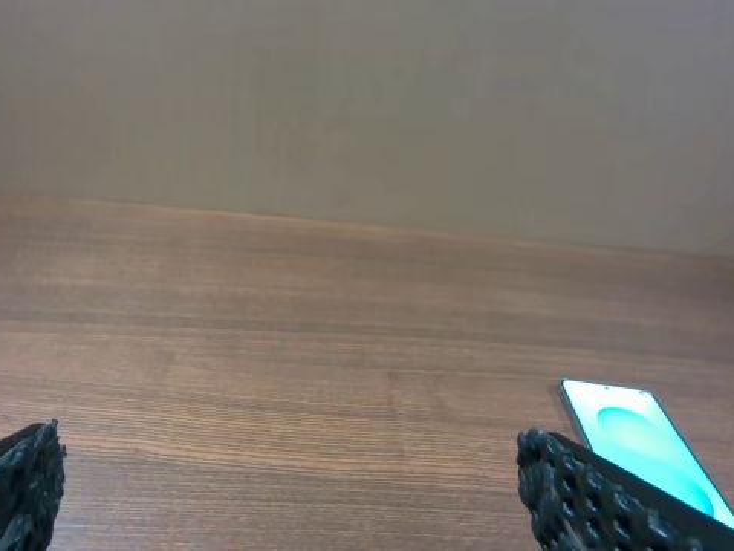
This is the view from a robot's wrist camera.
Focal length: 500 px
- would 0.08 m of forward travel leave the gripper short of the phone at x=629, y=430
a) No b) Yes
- b
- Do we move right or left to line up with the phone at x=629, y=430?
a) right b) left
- a
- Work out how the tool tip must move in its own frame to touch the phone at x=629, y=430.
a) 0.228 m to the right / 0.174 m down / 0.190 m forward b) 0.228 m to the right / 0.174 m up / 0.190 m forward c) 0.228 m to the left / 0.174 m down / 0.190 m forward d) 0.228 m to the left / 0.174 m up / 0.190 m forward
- a
